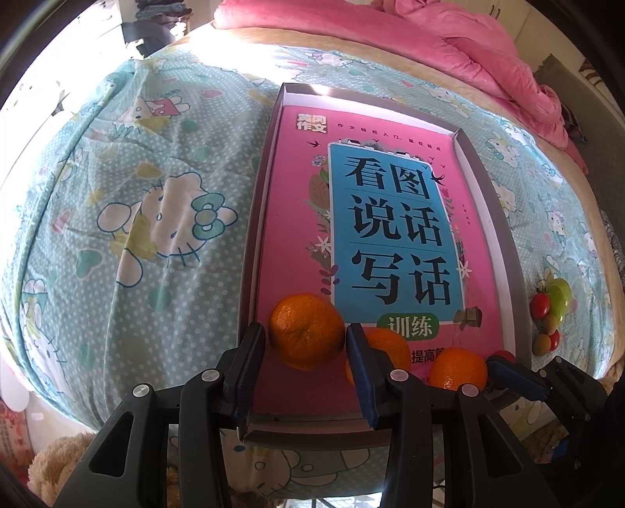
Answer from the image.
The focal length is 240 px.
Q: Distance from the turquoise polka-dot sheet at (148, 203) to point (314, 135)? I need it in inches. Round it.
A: 6 inches
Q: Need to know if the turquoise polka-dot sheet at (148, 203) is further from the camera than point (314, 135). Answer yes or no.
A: No
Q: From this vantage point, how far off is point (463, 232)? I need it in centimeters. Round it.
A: 19 centimeters
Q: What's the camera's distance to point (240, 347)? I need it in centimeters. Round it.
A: 9 centimeters
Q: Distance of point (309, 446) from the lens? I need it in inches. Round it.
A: 4 inches
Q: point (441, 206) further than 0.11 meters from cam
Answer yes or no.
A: Yes
